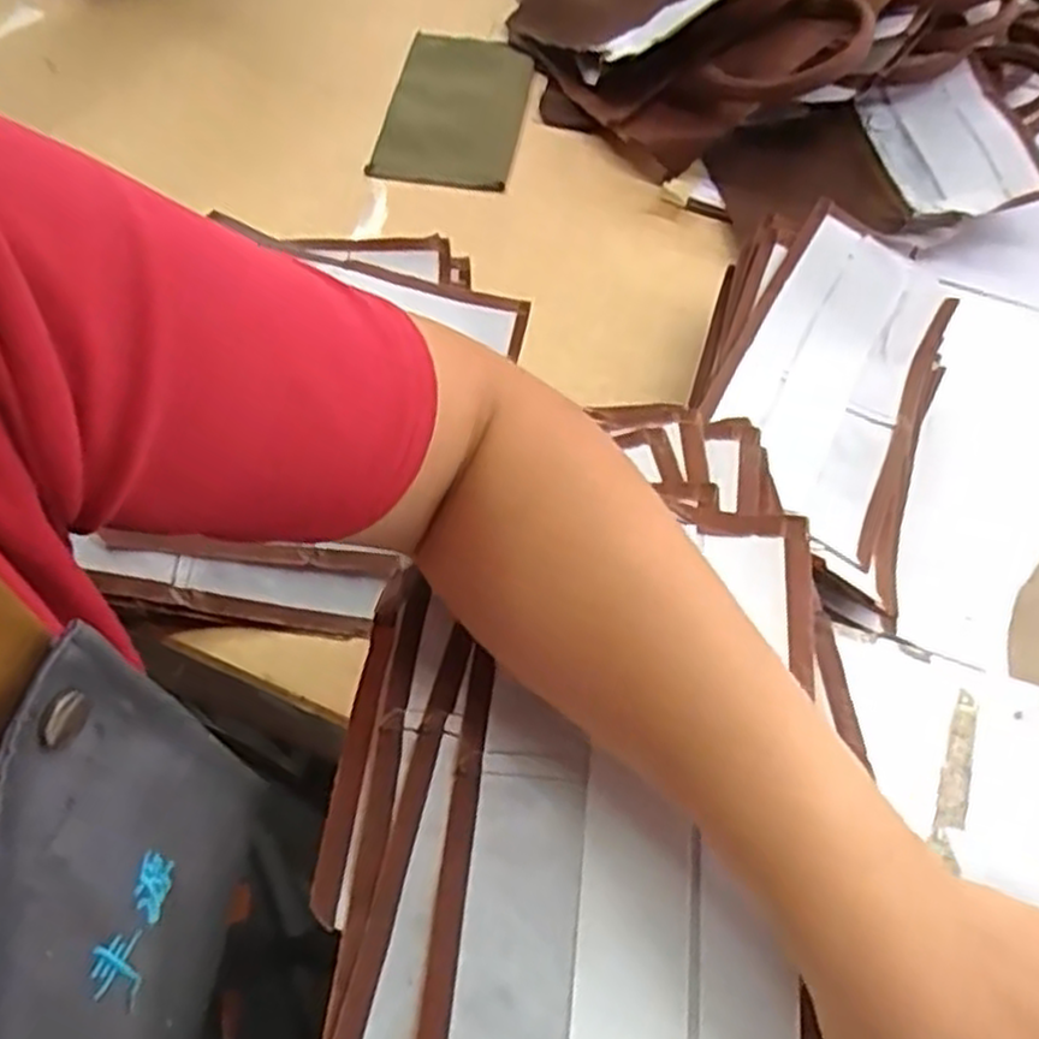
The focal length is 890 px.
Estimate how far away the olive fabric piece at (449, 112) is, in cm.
71.5
